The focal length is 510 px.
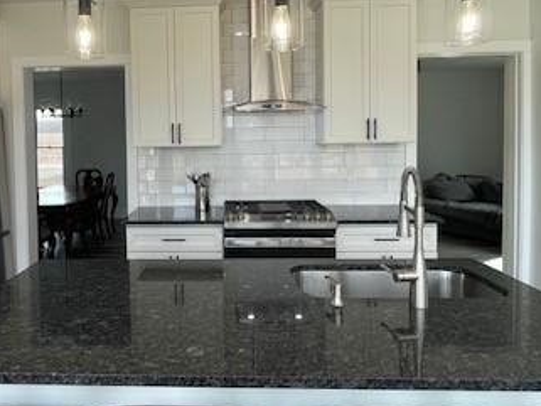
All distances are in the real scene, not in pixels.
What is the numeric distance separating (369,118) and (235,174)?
109 centimetres

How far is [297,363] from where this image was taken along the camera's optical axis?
4.23 ft

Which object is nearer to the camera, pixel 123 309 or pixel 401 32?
pixel 123 309

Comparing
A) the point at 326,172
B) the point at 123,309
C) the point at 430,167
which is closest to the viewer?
the point at 123,309

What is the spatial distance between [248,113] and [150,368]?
2949 mm

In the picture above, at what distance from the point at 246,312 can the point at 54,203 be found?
4.73 meters

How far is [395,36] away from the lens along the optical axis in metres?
3.63

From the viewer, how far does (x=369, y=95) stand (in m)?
3.69

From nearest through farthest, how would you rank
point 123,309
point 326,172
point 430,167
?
point 123,309 → point 326,172 → point 430,167

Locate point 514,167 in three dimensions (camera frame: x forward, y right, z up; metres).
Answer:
(4.18, 1.82, 0.29)

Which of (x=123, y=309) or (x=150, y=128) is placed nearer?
(x=123, y=309)

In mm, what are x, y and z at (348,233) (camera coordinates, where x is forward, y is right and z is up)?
(3456, 478, -184)

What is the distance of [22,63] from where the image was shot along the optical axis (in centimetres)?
378

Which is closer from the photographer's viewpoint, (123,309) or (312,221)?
(123,309)

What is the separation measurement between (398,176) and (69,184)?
6.73 m

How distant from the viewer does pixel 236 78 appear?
155 inches

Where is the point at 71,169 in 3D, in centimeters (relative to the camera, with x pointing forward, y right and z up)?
(907, -371, 62)

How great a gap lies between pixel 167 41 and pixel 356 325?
266cm

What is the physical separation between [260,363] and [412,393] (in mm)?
590

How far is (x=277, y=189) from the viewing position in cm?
407

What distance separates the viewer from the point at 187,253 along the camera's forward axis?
3419 mm

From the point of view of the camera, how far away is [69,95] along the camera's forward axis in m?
8.95

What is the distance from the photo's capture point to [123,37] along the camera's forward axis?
12.6ft
